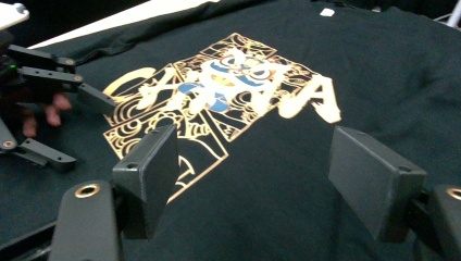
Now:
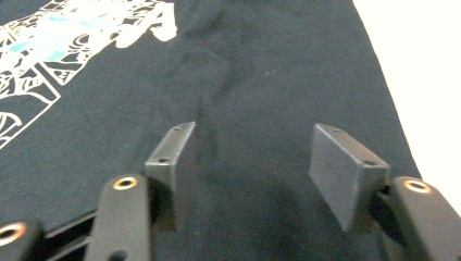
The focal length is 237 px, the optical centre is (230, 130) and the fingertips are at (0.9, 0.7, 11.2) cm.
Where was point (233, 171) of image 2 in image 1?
out of view
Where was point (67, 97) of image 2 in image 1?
[235, 157]
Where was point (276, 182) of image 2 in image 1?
out of view
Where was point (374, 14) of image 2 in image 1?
out of view
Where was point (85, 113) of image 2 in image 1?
[255, 183]
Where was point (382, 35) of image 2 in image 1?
out of view
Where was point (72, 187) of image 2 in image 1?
out of view
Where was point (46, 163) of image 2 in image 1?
[221, 228]
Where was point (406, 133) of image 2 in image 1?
out of view
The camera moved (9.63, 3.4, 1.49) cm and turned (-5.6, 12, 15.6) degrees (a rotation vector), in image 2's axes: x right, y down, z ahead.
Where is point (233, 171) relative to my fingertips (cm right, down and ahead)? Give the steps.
Match in image 1: out of view, so can't triangulate
Depth by eye ≈ 13.1 cm
Right of the camera = (x - centre x) · depth / focal length = (233 - 230) · 13.1 / 237 = 0.2 cm
Down from the camera = (y - centre y) · depth / focal length = (171 - 130) · 13.1 / 237 = 2.3 cm
From the fingertips = (right, down, depth) - fingertips = (0.2, 2.3, 13.1) - (0.9, 0.7, 11.2) = (-0.7, 1.6, 1.9) cm
Is that point where the fingertips would close? no
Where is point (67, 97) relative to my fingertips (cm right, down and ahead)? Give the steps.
Match in image 1: (235, 157)
Lens distortion: small
Corrected for the turn = (235, 157) rotated by (5.6, -12, -15.6) degrees = (190, 139)
Disparity in x = 190 - 67 = 123 px
Pixels from centre = 190 - 230 = -40 px
Depth = (focal length · move right - pixels from centre · move ahead) / disparity = (237 · 9.63 - (-40) · 1.49) / 123 = (2282.31 - (-59.6)) / 123 = 2341.91 / 123 = 19.0 cm
Right of the camera = (x - centre x) · depth / focal length = (67 - 230) · 19.0 / 237 = -13.1 cm
Down from the camera = (y - centre y) · depth / focal length = (97 - 130) · 19.0 / 237 = -2.6 cm
From the fingertips = (right, down, depth) - fingertips = (-13.1, -2.6, 19.0) - (0.9, 0.7, 11.2) = (-14.0, -3.3, 7.8) cm
Is that point where the fingertips would close? no
